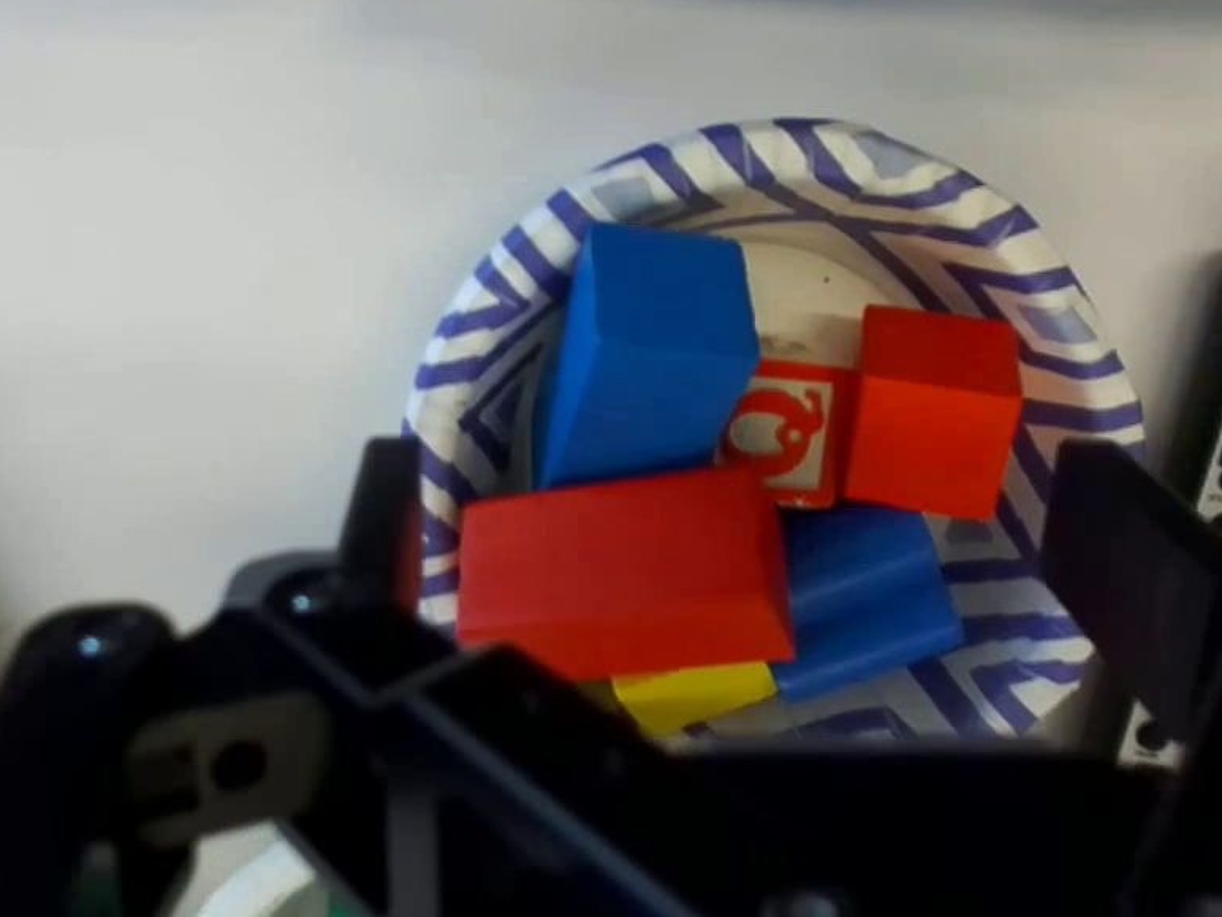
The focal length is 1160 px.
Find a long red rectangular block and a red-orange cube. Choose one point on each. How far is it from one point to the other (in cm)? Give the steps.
Long red rectangular block: at (618, 570), depth ≈ 21.9 cm
Red-orange cube: at (941, 372), depth ≈ 22.9 cm
Difference across the image ≈ 7.4 cm
Depth difference = 22.9 - 21.9 = 1.0 cm
Total distance = √(difference across the image² + depth difference²) = √(7.4² + 1.0²) = 7.5 cm
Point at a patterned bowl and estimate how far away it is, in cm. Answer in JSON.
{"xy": [828, 198], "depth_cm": 23.4}
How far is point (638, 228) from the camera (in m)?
0.222
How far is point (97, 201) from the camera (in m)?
0.254
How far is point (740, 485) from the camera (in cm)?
22.3
